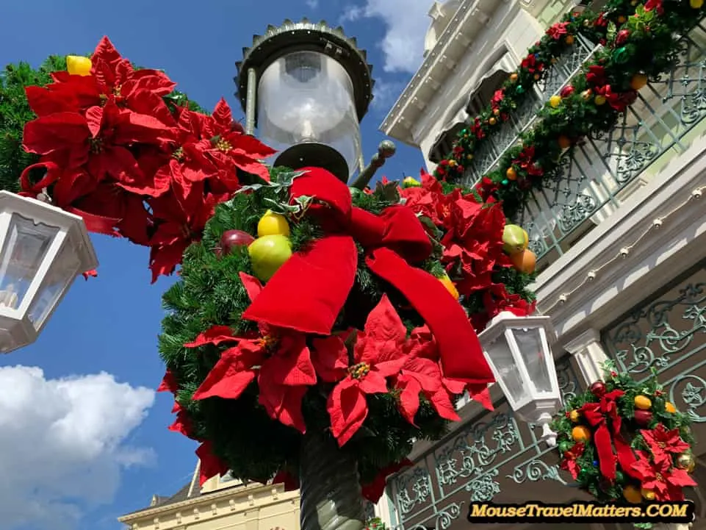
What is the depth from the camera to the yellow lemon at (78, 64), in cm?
188.3
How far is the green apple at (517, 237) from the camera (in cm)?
223.2
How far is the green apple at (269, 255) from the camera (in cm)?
140.2
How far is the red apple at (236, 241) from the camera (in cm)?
153.0
